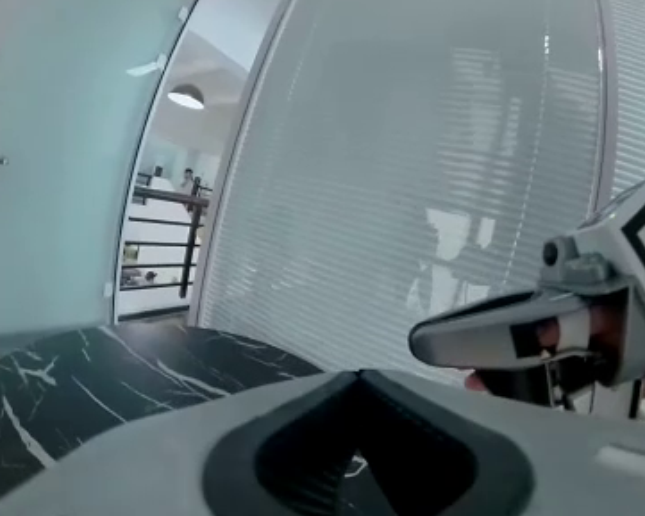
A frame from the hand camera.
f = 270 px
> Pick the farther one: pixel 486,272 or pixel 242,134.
Pixel 242,134.
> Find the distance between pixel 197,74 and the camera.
Around 222.8 cm.
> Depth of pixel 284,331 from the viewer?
Around 83.5 cm.
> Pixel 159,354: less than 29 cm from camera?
No.
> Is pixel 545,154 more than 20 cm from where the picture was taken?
Yes.
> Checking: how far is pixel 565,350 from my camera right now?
Around 11.5 cm.
